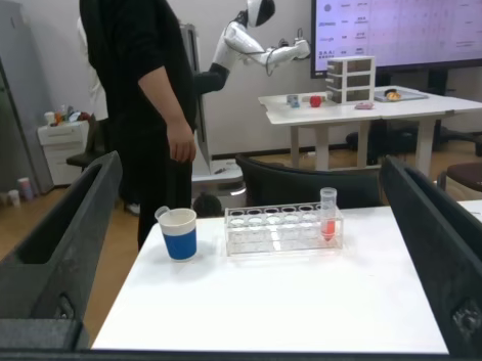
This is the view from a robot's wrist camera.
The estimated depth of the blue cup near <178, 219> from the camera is 69 cm.
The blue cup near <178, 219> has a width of 6 cm.
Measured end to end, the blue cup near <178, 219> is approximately 10 cm.
